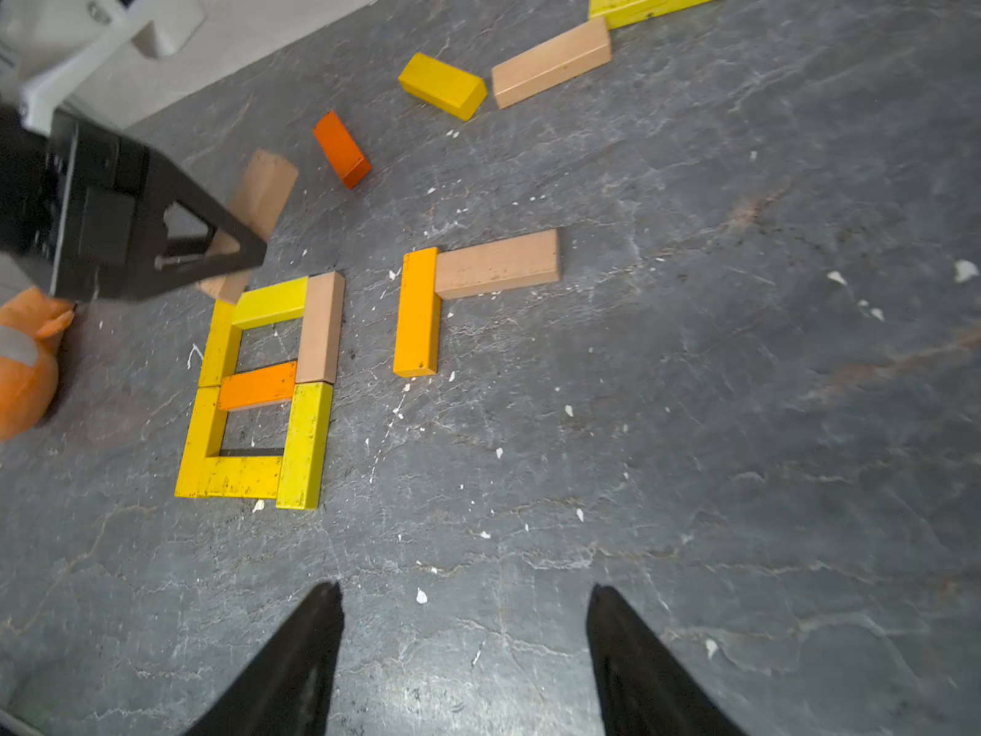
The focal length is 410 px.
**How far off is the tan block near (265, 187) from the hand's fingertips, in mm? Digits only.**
237

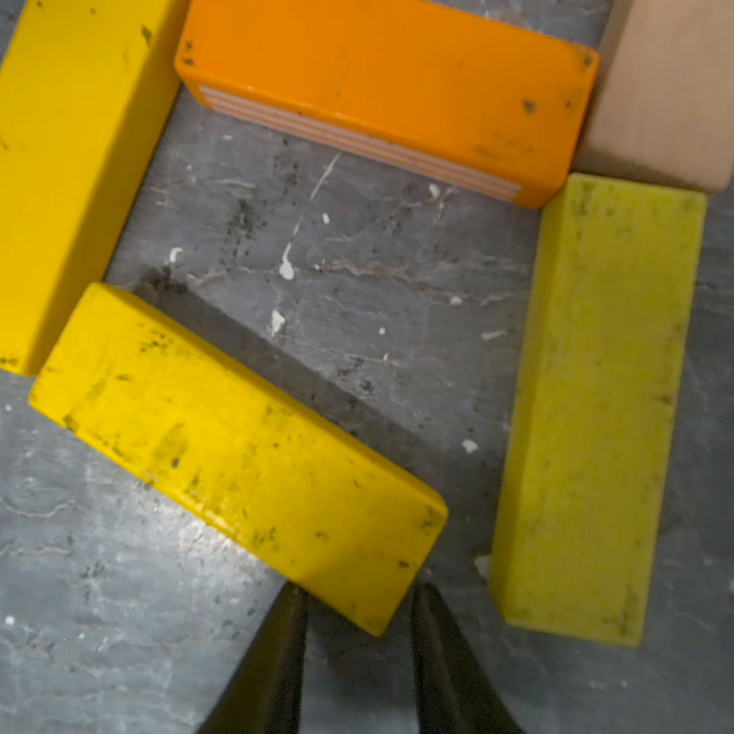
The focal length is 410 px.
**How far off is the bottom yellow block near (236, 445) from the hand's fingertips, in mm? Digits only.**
46

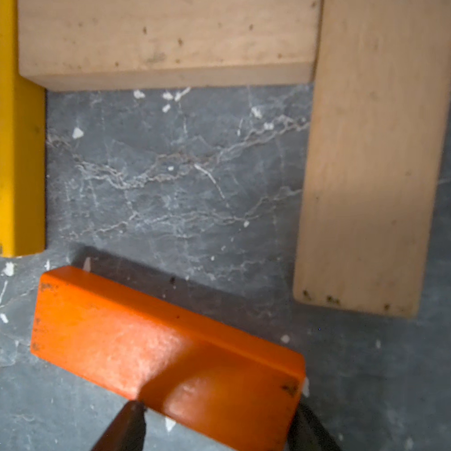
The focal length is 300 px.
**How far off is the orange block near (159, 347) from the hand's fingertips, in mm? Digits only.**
29

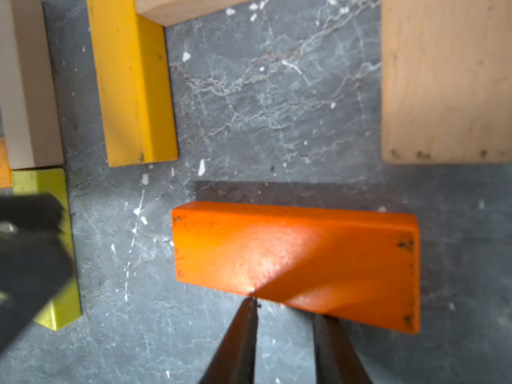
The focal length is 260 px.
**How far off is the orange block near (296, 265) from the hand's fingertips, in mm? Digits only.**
25

